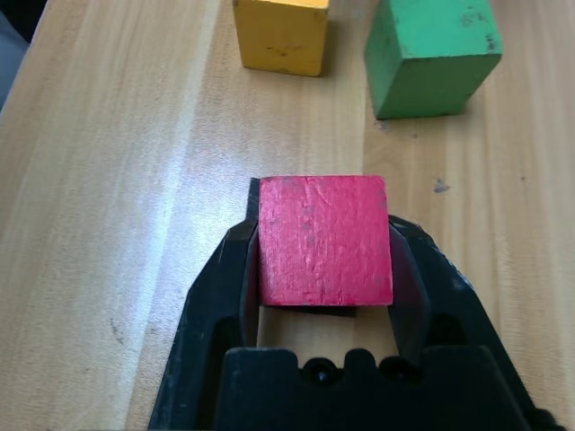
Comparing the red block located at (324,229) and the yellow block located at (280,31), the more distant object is the yellow block.
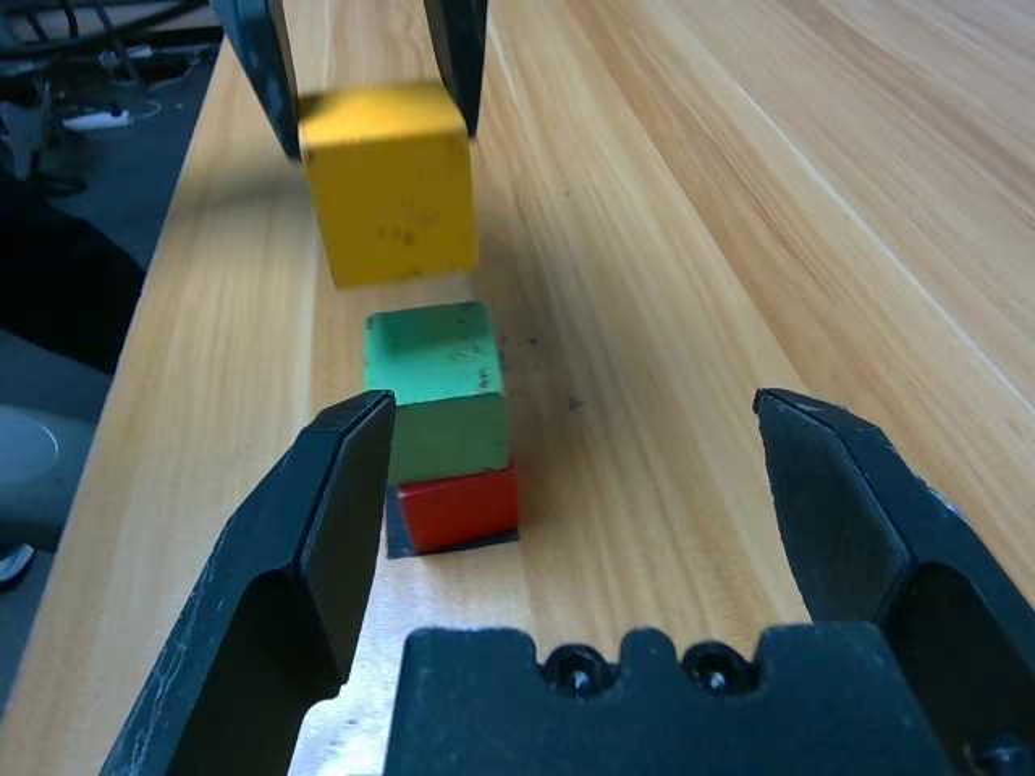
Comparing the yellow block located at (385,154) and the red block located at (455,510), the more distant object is the red block.
